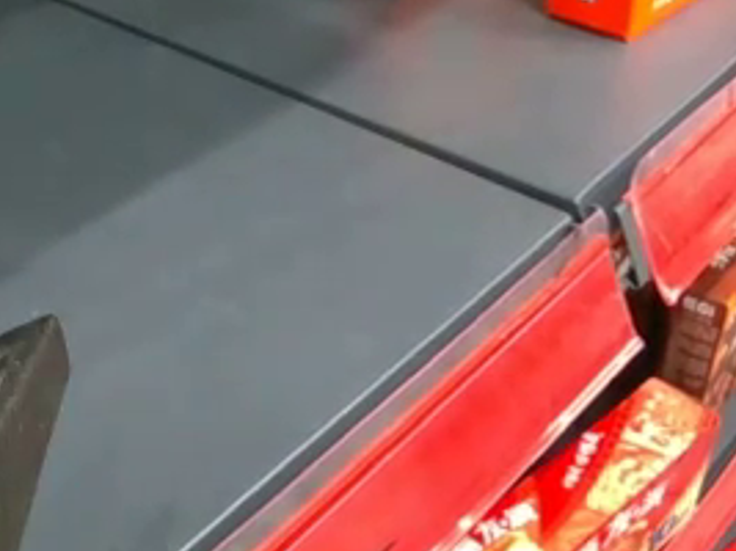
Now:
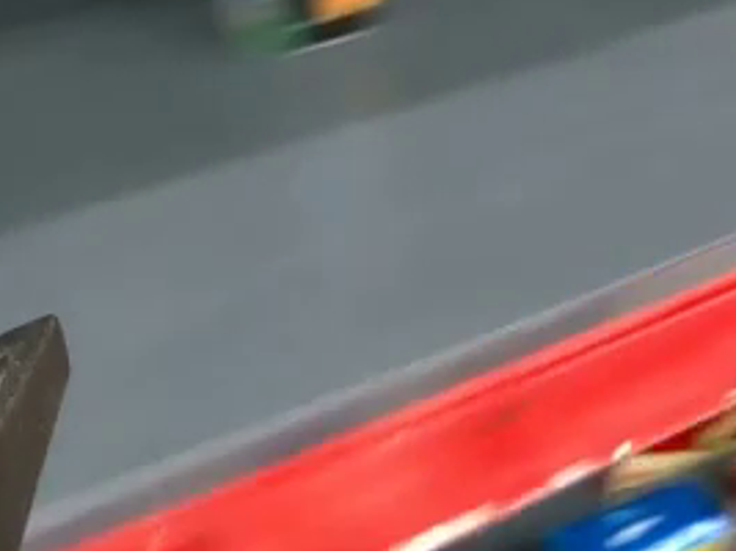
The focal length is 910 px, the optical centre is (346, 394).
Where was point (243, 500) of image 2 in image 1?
out of view
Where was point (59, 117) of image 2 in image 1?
out of view
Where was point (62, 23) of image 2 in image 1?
out of view
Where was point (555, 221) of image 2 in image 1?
out of view
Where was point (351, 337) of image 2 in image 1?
out of view
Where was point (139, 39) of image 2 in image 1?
out of view
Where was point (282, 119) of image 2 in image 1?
out of view
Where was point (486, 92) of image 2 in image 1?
out of view
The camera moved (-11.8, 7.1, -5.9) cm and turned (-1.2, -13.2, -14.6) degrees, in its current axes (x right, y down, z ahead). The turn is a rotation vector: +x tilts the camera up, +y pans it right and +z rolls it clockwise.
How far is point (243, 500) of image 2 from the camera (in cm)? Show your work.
In image 1: out of view, so can't triangulate
Estimated depth ≈ 20.4 cm
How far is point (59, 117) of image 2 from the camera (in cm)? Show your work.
In image 1: out of view, so can't triangulate
Estimated depth ≈ 31.9 cm
